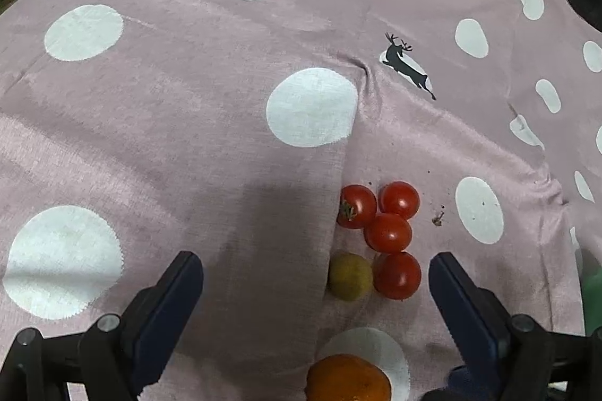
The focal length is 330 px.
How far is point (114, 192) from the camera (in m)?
0.150
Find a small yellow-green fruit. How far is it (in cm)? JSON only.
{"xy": [351, 276], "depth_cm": 16.4}
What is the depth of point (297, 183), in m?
0.181
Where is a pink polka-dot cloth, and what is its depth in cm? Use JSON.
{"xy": [160, 120], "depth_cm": 18.2}
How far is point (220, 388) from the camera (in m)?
0.109
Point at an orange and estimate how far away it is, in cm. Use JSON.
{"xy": [349, 393], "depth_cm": 11.3}
